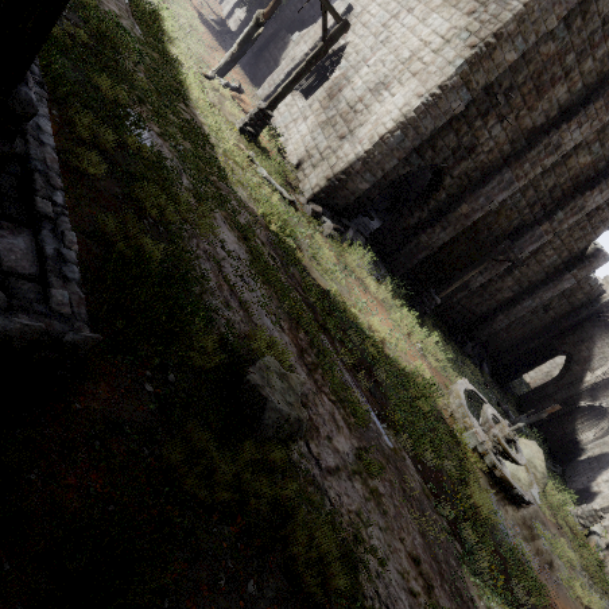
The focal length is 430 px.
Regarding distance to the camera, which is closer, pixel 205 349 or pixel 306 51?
pixel 205 349

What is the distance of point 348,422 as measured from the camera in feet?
25.8

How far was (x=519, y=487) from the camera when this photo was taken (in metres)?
12.0

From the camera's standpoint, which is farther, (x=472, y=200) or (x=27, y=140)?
(x=472, y=200)

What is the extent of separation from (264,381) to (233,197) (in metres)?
5.74

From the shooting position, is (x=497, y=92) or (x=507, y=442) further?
(x=497, y=92)

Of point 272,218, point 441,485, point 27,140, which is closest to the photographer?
point 27,140

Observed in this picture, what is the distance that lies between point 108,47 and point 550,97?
46.7 ft

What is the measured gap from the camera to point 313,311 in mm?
9715

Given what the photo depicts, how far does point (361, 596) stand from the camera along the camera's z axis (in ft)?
17.7

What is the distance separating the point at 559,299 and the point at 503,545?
63.6 feet

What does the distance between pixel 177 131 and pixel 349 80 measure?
10.2 meters

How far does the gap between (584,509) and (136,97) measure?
21.2 meters

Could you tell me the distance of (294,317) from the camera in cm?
890

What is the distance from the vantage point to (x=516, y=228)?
64.7 feet

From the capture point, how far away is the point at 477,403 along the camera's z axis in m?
14.7

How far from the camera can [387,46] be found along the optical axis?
17.1 metres

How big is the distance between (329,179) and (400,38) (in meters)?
6.51

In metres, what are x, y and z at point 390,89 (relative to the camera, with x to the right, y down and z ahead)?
(3.14, -7.83, 15.78)

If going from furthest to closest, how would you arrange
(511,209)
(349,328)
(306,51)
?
(306,51), (511,209), (349,328)

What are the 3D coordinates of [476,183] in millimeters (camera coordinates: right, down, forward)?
(6957, -4864, 17328)

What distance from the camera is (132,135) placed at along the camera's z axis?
8.53 m

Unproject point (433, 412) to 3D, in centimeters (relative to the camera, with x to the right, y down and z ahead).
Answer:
(348, 293, 1151)
